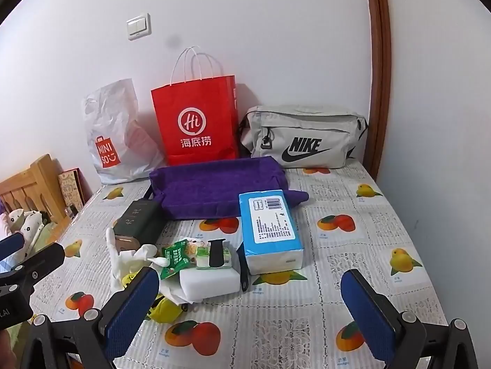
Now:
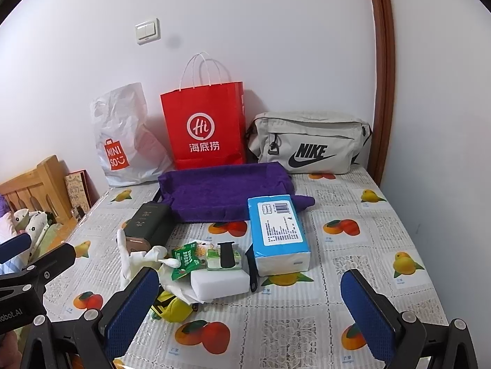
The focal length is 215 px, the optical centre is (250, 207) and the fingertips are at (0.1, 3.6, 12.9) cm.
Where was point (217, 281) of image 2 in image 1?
[206, 280]
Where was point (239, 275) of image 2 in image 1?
[229, 274]
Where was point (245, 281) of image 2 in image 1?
[235, 280]
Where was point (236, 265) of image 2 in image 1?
[225, 263]
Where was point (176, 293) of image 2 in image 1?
[165, 293]
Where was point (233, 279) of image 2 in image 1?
[223, 278]
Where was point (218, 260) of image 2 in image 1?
[207, 259]
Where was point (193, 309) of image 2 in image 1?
[182, 310]
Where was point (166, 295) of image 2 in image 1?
[158, 295]
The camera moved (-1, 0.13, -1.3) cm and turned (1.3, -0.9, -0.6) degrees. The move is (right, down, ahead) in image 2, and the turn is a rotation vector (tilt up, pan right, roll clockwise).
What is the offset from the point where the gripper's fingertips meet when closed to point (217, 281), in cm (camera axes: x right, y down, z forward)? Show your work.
Match in image 1: (206, 280)
Lens distortion: small
Without the rotation = (206, 280) rotated by (-1.3, 0.9, 0.6) degrees = (208, 285)
Parallax in x = 208 - 217 = -9 px, too small to triangulate
Depth by eye ≈ 29.1 cm
Right of the camera ≈ -4.7 cm
Down from the camera ≈ 10.4 cm
From the fingertips = (right, down, depth) - fingertips = (-4.7, 10.4, 29.1) - (0.1, 3.6, 12.9) = (-4.8, 6.8, 16.2) cm
Would the fingertips close on that exact spot? no
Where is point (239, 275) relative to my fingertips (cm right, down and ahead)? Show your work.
Match in image 1: (229, 274)
Lens distortion: small
Without the rotation = (229, 274) rotated by (-1.3, 0.9, 0.6) degrees = (232, 279)
Parallax in x = 232 - 239 = -7 px, too small to triangulate
Depth by eye ≈ 30.7 cm
Right of the camera ≈ -1.6 cm
Down from the camera ≈ 10.1 cm
From the fingertips = (right, down, depth) - fingertips = (-1.6, 10.1, 30.7) - (0.1, 3.6, 12.9) = (-1.7, 6.5, 17.8) cm
Would the fingertips close on that exact spot? no
